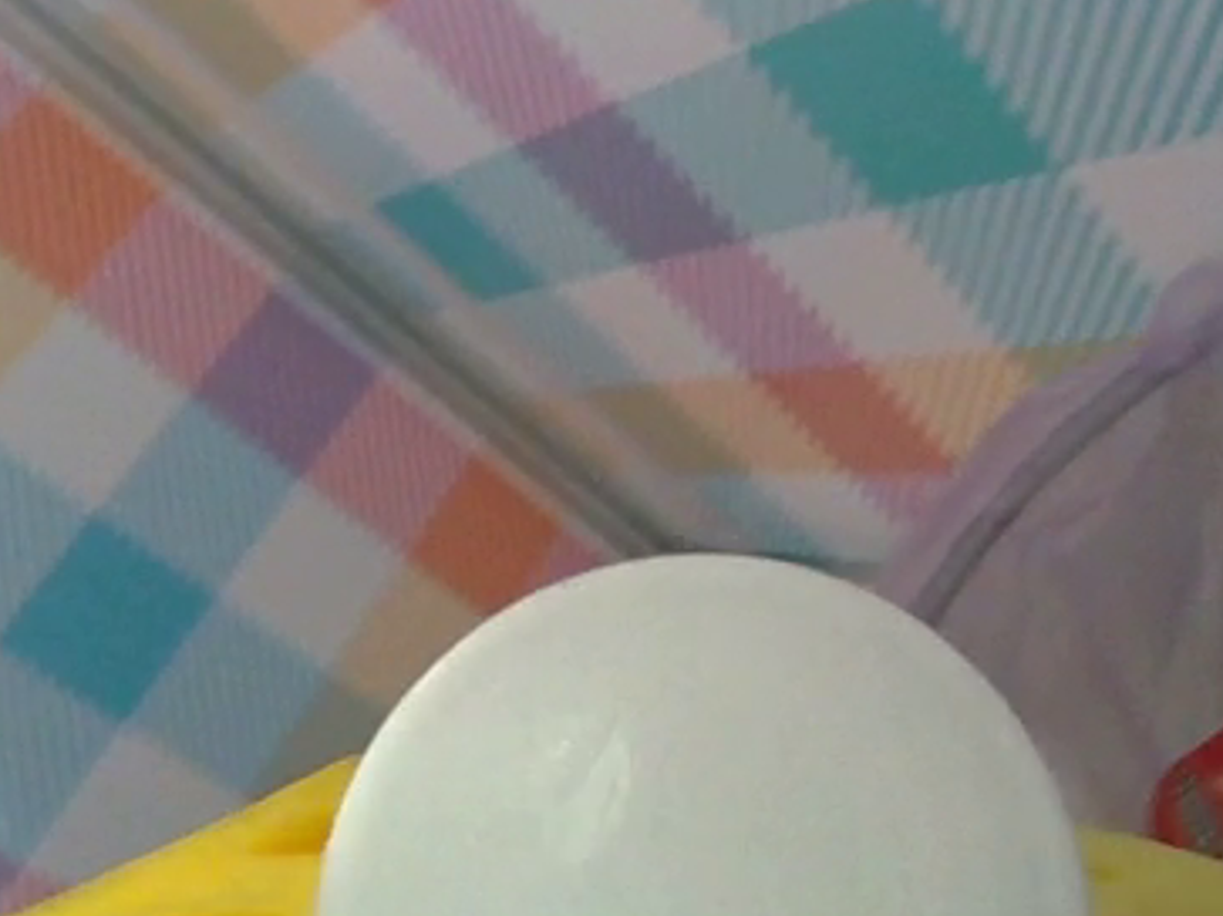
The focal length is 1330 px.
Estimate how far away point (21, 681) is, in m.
0.73
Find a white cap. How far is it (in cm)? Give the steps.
Pixel: (702, 867)
Endpoints: (328, 855), (1076, 855)
Apparent size = 1076 − 328 = 748 px
Actual size ≈ 3.4 cm
Depth = focal length × actual size ÷ apparent size = 1330 × 3.4 ÷ 748 = 6.0 cm
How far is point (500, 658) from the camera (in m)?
0.07
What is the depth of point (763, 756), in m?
0.06
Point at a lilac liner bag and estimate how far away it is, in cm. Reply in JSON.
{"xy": [1187, 513], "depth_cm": 31.7}
